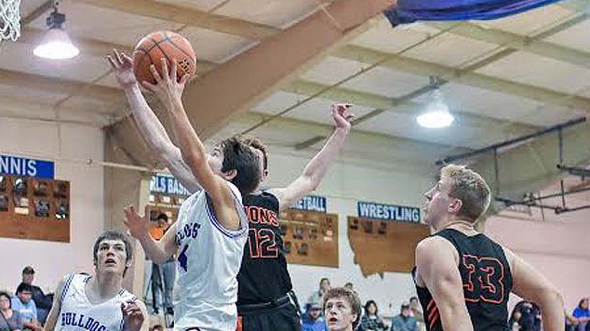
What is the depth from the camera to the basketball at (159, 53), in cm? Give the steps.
Opposite edges: (132, 57), (196, 57)
True size across the view ≈ 32.9 cm
Size in pixels = 196 − 132 = 64 px
Focal length ≈ 1230 px
Distance from the camera = focal length × true size ÷ size in pixels = 1230 × 32.9 ÷ 64 = 632.3 cm
